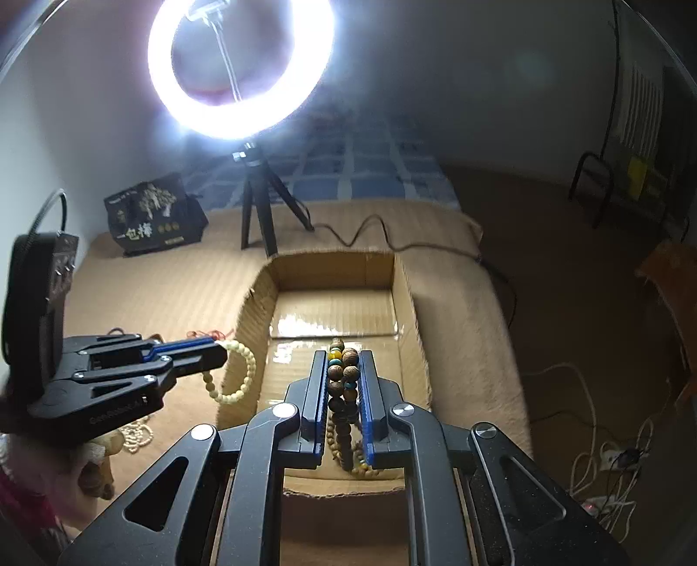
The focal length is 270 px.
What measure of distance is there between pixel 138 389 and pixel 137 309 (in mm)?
378

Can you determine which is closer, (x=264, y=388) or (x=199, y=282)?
(x=264, y=388)

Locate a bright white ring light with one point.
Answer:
(242, 70)

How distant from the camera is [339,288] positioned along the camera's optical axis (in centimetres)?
36.3

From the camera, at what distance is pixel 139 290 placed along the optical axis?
0.41 m

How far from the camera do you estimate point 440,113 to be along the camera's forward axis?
1.22 meters

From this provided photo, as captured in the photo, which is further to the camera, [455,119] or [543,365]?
[455,119]

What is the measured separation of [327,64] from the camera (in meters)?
0.20

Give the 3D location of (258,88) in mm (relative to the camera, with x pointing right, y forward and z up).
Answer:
(-97, 234, 232)

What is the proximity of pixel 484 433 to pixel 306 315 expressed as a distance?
11.36 inches

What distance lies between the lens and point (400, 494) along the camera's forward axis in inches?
7.57

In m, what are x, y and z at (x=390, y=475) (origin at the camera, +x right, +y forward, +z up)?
(0.044, 0.202, -0.172)

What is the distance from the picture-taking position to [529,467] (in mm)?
45

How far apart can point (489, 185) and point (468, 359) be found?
139.4cm

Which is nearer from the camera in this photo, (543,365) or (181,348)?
(181,348)

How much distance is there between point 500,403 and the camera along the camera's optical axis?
0.802 feet

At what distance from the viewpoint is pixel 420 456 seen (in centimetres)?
5.6

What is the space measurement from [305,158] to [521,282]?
846mm
